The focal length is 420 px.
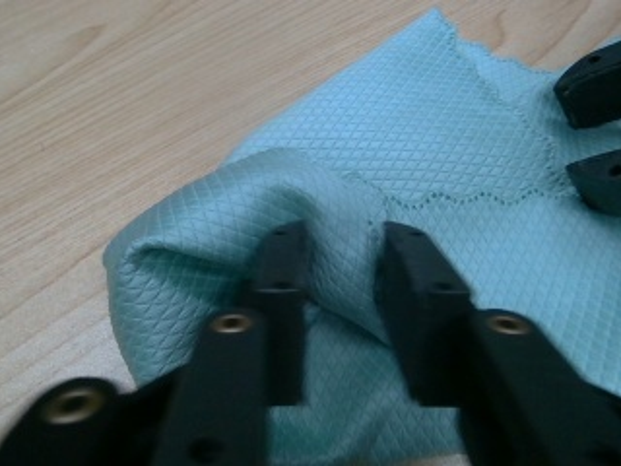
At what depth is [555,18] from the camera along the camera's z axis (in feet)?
0.539

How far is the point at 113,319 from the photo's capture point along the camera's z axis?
0.298 feet

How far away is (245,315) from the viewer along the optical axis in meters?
0.071

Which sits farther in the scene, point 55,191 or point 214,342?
point 55,191

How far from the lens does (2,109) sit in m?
0.158

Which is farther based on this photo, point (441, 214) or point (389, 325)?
point (441, 214)

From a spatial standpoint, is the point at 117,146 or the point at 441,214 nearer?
the point at 441,214

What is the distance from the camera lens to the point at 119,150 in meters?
0.147

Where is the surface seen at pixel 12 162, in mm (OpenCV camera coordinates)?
(-106, -25, 147)

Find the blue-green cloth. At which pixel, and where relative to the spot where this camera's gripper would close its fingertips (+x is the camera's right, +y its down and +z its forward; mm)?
(476, 164), offset (37, -26, 1)

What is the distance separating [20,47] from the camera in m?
0.173

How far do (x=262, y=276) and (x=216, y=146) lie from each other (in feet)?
0.264

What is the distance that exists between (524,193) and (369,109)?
0.049 m

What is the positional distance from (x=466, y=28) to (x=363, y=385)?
14.4 centimetres

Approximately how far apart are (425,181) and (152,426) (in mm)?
85

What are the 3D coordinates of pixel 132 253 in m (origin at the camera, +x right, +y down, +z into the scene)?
(-0.038, 0.004, 0.090)

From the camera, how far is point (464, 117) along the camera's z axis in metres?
0.126

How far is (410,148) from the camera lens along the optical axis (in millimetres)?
118
